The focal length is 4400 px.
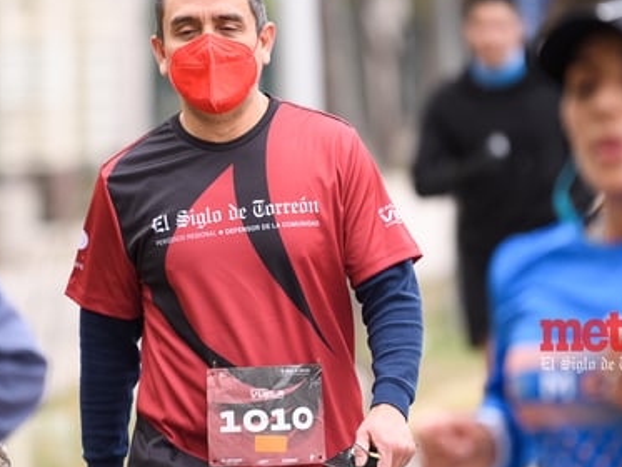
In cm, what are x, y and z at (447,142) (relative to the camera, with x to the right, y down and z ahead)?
(69, -46, 2213)

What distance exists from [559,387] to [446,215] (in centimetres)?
5692

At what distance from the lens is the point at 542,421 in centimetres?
719

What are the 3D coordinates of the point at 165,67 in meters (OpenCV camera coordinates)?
(-0.36, -0.41, 10.79)

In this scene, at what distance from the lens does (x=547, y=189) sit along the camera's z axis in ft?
71.1

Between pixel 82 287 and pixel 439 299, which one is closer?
pixel 82 287

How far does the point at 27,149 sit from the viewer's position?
195 ft

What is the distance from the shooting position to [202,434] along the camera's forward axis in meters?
10.5

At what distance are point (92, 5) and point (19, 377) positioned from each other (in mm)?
55291

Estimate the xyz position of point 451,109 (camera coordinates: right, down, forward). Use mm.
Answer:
(705, -625, 22127)

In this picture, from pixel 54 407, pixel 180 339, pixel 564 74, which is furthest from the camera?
pixel 54 407

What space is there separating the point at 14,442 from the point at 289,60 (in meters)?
4.08

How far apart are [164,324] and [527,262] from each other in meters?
3.35

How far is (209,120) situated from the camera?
10.8 m

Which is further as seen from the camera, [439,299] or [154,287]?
[439,299]

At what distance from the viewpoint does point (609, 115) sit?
691 centimetres

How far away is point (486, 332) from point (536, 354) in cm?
1540

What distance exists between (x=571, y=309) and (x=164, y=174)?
3.64 metres

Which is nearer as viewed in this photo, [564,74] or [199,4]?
[564,74]

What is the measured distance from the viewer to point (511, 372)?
23.9ft

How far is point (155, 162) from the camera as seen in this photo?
424 inches

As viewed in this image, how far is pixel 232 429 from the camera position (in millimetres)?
10383

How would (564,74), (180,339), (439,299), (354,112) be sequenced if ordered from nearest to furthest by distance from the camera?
(564,74) → (180,339) → (439,299) → (354,112)
